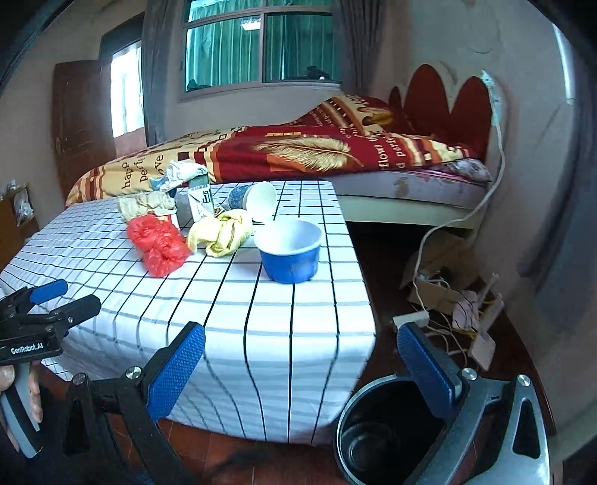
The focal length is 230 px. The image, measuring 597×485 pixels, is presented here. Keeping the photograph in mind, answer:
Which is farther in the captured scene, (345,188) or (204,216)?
(345,188)

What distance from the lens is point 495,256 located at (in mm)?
710

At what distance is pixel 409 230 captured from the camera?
107.2 centimetres

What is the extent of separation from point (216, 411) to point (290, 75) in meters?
2.48

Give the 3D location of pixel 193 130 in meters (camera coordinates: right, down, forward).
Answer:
(-1.053, -1.245, 1.825)

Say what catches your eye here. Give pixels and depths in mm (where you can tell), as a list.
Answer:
- blue paper cup [290,249]
- black round bin [387,428]: 421 mm

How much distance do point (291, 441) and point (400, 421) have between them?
253mm

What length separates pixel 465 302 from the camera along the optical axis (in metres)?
0.75

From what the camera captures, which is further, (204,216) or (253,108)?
(253,108)

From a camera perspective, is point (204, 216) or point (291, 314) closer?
point (291, 314)

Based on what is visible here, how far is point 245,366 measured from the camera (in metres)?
0.22

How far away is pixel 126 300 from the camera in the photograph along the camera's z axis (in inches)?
9.58

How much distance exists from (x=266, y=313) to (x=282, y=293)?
0.114 ft

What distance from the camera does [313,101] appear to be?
1738 mm

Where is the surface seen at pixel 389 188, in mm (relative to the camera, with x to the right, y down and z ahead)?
(300, -234, 713)

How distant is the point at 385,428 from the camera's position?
423mm

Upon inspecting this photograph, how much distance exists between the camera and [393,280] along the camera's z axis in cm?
92.7

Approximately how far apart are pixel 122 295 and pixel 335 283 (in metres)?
0.30
